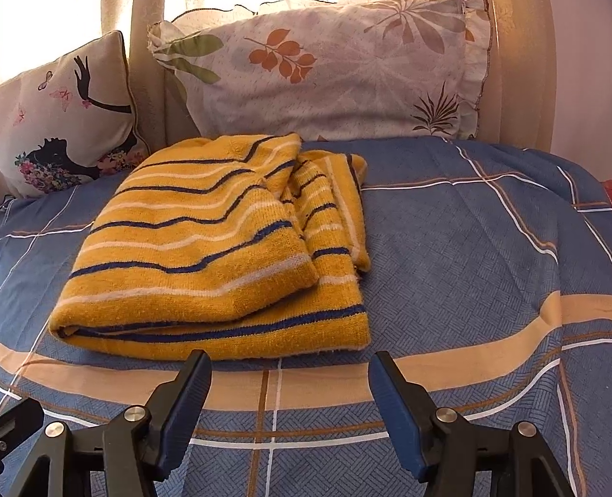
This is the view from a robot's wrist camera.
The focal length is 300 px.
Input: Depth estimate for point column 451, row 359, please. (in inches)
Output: 5.9 in
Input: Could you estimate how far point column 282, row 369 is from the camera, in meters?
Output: 0.158 m
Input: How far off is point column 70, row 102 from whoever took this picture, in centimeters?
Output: 29.8 cm
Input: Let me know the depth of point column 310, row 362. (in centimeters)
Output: 16.1 cm
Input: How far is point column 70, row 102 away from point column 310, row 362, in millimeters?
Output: 470 mm
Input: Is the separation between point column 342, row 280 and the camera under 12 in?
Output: Yes
